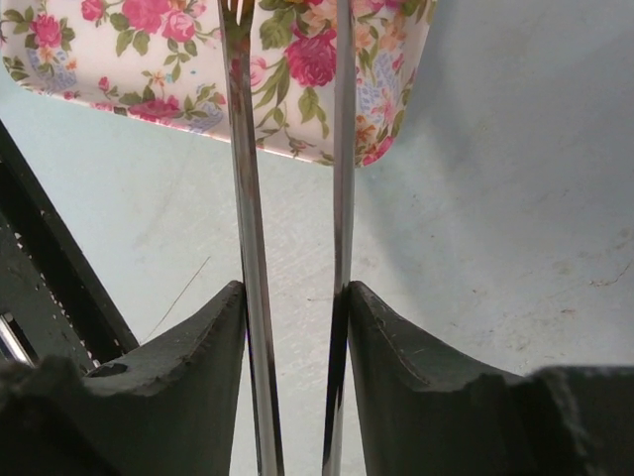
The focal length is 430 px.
the spot at pixel (x=403, y=124) z-depth - 8 in.
the spot at pixel (x=404, y=54) z distance from camera - 7 in.
the spot at pixel (x=210, y=349) observed depth - 4 in.
